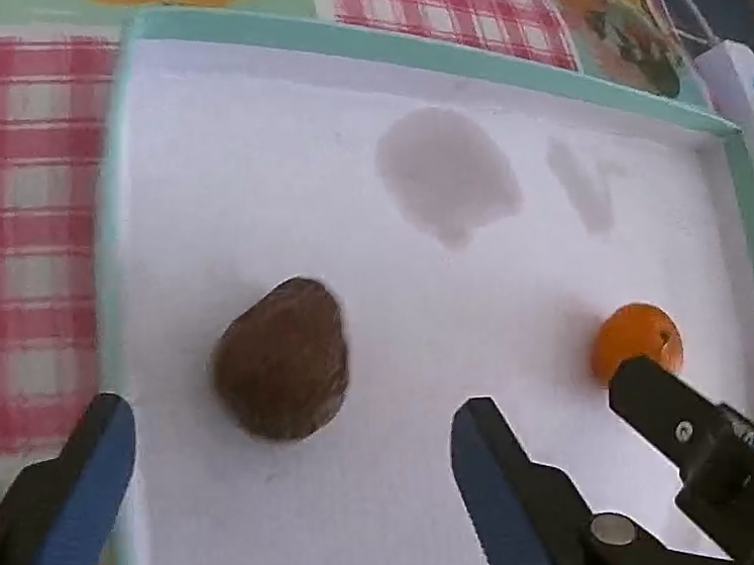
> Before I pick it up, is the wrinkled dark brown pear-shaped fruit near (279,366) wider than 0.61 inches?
Yep
